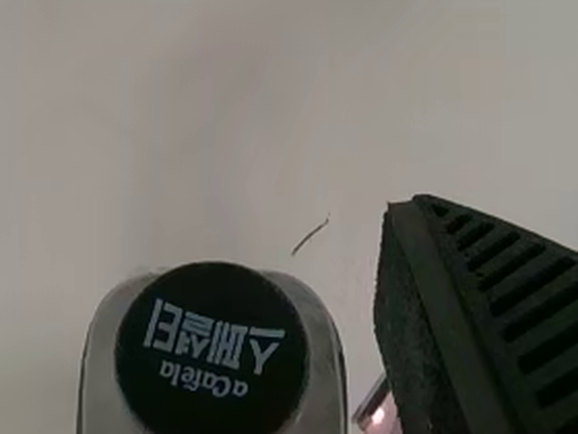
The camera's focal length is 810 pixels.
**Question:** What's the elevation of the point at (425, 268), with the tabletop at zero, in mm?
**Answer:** 225 mm

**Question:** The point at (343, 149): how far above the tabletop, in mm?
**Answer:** 0 mm

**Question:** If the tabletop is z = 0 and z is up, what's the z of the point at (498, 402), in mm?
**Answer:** 241 mm

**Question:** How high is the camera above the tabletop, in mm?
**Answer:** 326 mm

